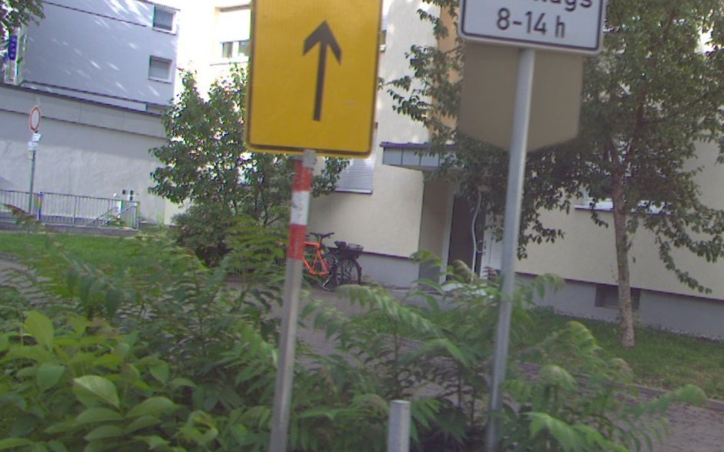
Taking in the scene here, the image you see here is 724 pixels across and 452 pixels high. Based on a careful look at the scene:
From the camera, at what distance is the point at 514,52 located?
308cm

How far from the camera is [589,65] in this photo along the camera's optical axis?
301cm

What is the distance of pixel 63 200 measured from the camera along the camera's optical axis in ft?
97.3

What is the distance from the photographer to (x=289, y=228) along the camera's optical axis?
16.3 metres

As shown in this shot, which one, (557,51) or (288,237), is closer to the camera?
(557,51)

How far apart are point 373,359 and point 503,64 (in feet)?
17.6

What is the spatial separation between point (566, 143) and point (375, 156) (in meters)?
0.93

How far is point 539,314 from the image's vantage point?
11.5 m

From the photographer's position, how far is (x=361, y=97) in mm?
2741

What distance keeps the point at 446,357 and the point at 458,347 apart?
30cm

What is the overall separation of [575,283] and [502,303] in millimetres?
1324

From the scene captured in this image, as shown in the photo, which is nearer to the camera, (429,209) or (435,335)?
(435,335)

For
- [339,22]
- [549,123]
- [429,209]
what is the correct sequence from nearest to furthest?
[339,22] < [549,123] < [429,209]

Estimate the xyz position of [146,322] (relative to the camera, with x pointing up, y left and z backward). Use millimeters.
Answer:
(-513, 1151, -4448)

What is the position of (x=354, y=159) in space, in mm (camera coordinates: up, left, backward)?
(238, 18, -2937)

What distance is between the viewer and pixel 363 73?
273cm

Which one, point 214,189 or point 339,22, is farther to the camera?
point 214,189

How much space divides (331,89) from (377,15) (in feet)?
1.04

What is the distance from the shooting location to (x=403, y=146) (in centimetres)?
1344

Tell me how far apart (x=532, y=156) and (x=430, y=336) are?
5.91m

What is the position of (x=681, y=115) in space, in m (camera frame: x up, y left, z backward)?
(1.14, -3.36, -7.66)

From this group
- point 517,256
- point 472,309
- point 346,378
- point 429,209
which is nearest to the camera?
point 346,378

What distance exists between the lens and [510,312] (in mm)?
11473
